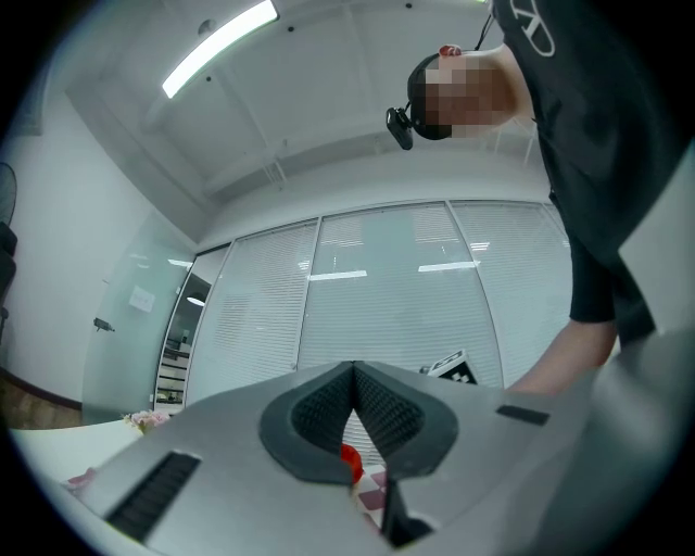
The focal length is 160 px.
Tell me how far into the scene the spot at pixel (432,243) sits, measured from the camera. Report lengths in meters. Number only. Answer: 1.000
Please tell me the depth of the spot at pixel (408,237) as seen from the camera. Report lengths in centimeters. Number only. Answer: 106.7
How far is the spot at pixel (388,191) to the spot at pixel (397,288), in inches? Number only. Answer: 36.3
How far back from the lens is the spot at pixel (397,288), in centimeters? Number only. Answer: 91.9
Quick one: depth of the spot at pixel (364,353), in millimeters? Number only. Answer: 797
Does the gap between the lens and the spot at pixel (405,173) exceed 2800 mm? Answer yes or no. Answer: No.
